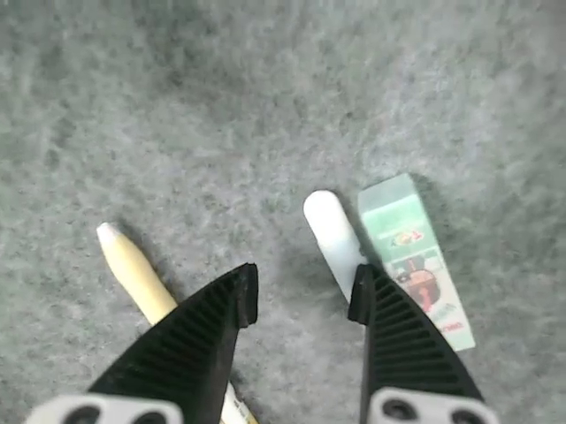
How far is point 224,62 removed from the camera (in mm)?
107

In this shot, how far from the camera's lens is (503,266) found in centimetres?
12.6

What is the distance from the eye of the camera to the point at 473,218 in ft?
0.39

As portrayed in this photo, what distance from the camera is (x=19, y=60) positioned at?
0.365 feet

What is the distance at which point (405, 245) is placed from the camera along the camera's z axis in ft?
0.37

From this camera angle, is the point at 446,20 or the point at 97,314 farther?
the point at 97,314

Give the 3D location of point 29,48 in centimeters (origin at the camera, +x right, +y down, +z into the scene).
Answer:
(-7.2, -4.5, 10.9)

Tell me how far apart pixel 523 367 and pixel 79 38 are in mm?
177

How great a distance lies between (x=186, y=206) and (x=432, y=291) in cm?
7.9

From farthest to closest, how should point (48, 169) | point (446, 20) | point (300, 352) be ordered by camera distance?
point (300, 352), point (48, 169), point (446, 20)

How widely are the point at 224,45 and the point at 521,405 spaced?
0.538 feet

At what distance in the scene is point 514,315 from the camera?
5.26 inches

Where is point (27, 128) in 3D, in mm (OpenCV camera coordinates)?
(-79, -25, 120)

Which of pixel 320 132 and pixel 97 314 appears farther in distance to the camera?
pixel 97 314

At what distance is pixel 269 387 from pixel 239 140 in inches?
3.96

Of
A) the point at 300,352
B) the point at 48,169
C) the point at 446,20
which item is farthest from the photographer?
the point at 300,352

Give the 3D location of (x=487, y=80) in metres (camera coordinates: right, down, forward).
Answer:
(0.050, -0.034, 0.103)

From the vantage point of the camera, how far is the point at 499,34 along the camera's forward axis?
0.10m

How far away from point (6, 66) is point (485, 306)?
16.3cm

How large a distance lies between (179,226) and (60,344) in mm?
77

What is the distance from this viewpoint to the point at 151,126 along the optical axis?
116 millimetres

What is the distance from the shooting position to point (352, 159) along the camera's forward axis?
115mm

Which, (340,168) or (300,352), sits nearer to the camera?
(340,168)
